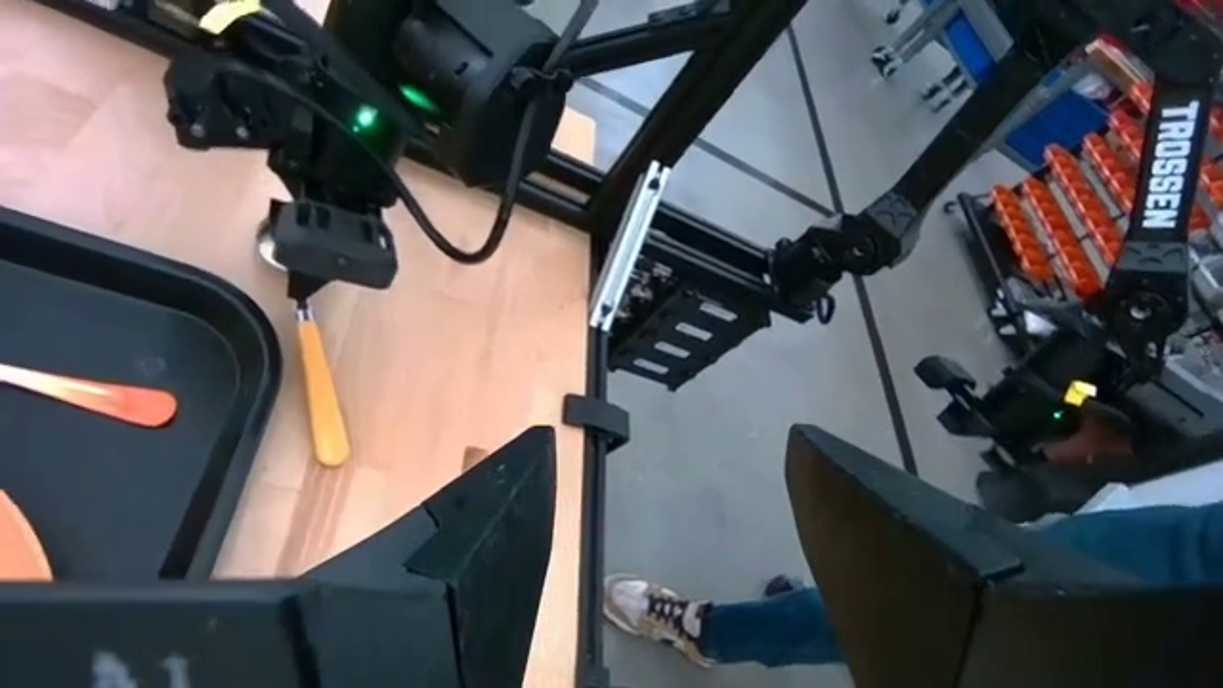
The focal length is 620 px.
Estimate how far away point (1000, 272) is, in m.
3.152
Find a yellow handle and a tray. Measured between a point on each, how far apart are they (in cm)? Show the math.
Yellow handle: at (329, 430), depth ≈ 38.0 cm
Tray: at (125, 490), depth ≈ 31.4 cm
Offset across the image ≈ 7.8 cm
Depth offset = 38.0 - 31.4 = 6.6 cm
Total distance = √(offset across the image² + depth offset²) = √(7.8² + 6.6²) = 10.2 cm
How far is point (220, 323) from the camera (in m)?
0.374
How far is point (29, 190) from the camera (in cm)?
36.1
